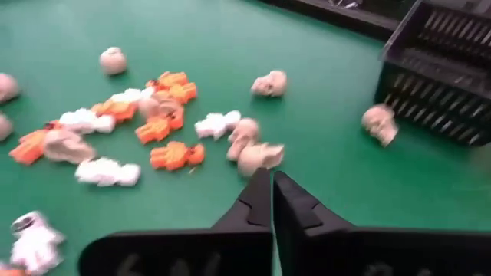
In the camera image, which side of the skull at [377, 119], left or right, is the one farther from the gripper?
Answer:
right
If the camera panned right, would the skull's distance from the centre of the view grow?
Answer:
no
